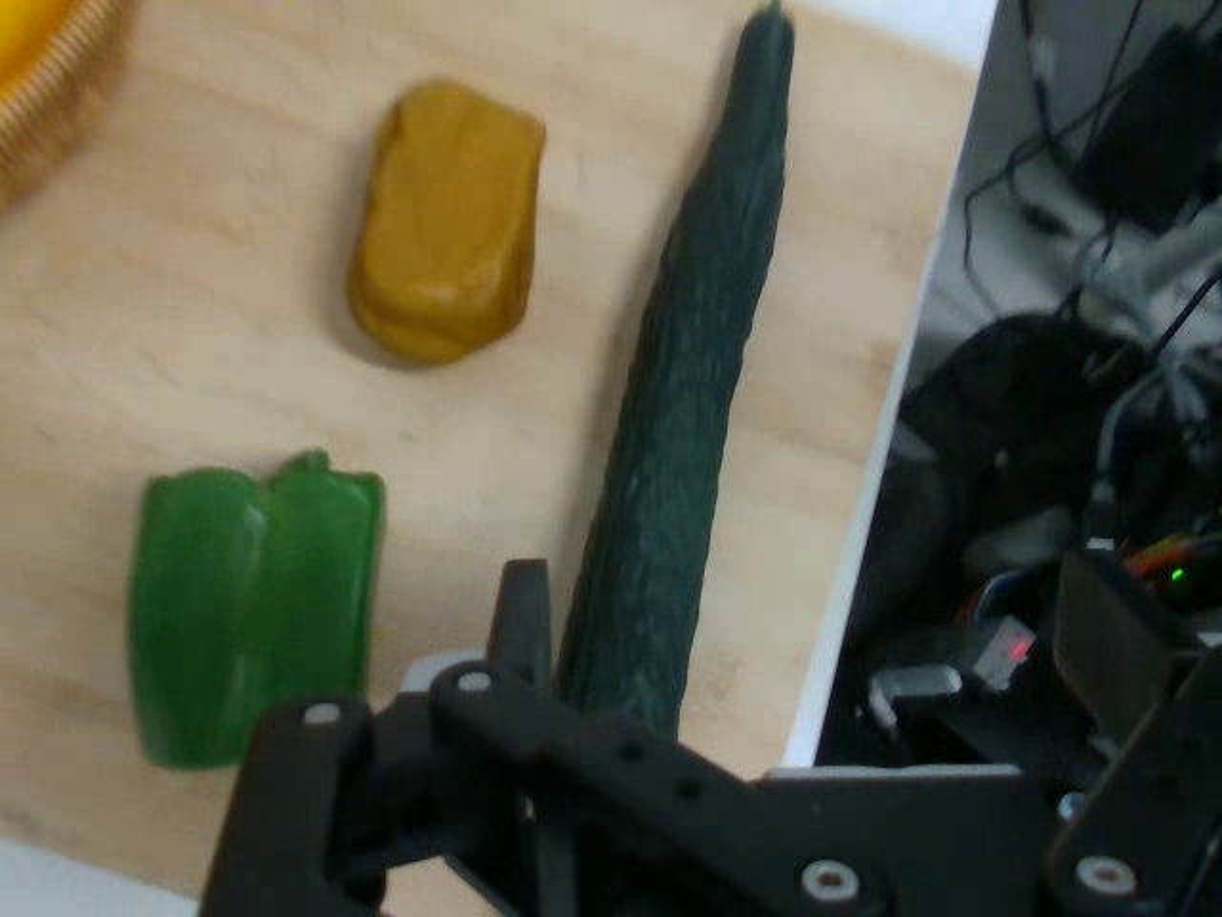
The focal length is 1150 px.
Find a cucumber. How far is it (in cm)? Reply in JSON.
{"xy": [634, 612], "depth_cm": 32.2}
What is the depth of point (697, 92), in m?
0.405
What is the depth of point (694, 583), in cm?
33.3
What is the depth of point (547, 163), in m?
0.388
